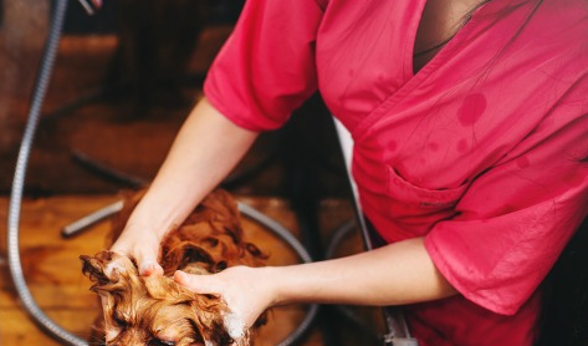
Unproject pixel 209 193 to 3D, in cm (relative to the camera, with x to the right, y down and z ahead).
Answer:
(-12, 3, 126)

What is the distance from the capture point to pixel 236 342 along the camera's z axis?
0.95 meters

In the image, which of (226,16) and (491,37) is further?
(226,16)

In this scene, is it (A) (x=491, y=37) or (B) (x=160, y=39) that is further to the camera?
(B) (x=160, y=39)

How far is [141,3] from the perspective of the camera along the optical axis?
5.45ft

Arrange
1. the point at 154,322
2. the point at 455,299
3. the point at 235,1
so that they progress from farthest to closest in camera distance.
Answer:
the point at 235,1 → the point at 455,299 → the point at 154,322

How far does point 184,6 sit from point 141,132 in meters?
0.30

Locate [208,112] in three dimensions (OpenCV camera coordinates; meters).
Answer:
(-0.12, -0.09, 1.22)

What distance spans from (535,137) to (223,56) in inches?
17.5

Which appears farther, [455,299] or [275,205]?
[275,205]

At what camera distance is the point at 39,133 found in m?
1.78

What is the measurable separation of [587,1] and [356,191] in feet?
1.67

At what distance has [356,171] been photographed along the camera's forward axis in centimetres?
124

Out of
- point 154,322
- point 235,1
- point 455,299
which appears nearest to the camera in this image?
point 154,322

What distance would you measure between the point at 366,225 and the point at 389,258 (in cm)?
19

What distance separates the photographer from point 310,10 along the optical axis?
1113mm

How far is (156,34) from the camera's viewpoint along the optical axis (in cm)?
170

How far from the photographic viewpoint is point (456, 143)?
1029mm

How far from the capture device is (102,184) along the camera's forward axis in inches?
73.1

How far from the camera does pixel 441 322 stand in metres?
1.21

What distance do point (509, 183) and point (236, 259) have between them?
1.24ft

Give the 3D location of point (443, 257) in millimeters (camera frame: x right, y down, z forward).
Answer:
(181, 102, 1073)

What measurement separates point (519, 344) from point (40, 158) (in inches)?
42.4
